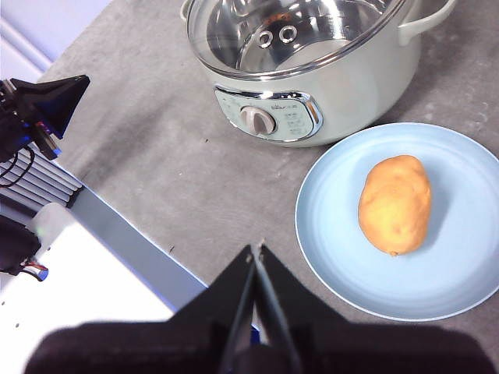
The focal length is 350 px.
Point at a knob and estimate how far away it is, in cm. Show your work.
Pixel: (259, 121)
Edge pixels: (242, 120), (274, 120)
Size in pixels = 274 - 242 = 32 px
True size ≈ 3.5 cm
Depth = focal length · true size / size in pixels = 350 · 3.5 / 32 = 38.3 cm
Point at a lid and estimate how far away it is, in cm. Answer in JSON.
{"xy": [245, 39], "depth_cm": 45.8}
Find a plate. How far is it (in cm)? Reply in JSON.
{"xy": [435, 282], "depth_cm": 31.5}
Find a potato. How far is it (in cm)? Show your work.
Pixel: (395, 198)
Edge pixels: (394, 157), (394, 255)
Size in pixels = 255 - 157 = 98 px
True size ≈ 9.0 cm
Depth = focal length · true size / size in pixels = 350 · 9.0 / 98 = 32.1 cm
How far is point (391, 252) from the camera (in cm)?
31.2
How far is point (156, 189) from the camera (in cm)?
48.9
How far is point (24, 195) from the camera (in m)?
1.453
